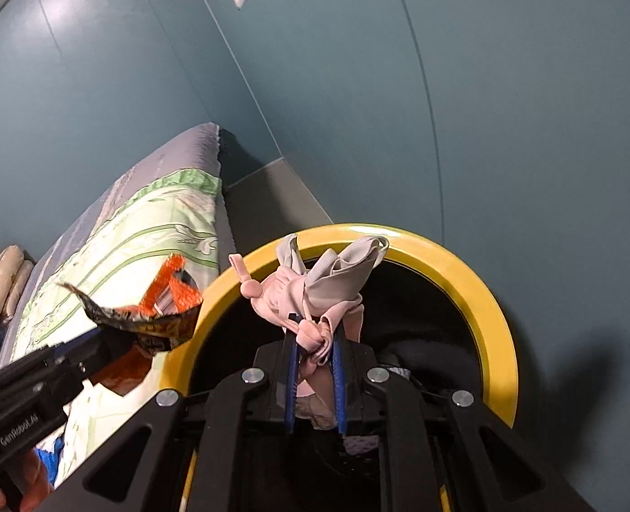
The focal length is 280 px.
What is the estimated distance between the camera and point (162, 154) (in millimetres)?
1102

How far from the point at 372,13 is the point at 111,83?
5.276 feet

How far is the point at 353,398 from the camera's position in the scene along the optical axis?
71 millimetres

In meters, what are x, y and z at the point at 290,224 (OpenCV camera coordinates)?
(-0.105, -0.134, 1.189)

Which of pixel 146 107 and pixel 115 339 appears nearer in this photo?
pixel 115 339

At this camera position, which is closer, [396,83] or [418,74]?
[418,74]

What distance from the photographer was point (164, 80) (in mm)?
1127

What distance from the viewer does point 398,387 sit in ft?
0.238

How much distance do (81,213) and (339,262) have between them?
2012 millimetres

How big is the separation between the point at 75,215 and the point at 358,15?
6.604 ft

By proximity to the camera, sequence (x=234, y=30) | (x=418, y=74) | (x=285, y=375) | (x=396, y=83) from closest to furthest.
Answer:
(x=285, y=375), (x=418, y=74), (x=396, y=83), (x=234, y=30)

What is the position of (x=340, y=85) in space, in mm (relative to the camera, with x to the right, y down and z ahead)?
(37, -239, 340)

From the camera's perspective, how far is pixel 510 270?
0.199 metres

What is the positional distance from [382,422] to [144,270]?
419 millimetres

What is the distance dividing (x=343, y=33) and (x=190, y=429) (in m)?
0.353

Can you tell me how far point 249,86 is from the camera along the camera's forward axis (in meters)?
1.320

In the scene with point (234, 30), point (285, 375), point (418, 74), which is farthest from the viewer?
point (234, 30)

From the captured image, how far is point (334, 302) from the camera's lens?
112 mm

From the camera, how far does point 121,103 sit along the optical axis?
1.102m

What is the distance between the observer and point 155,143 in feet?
4.364

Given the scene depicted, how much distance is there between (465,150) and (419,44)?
0.302 ft

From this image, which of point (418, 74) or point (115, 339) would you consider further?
point (418, 74)

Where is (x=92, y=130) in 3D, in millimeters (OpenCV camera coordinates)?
(-1294, -721, 1107)
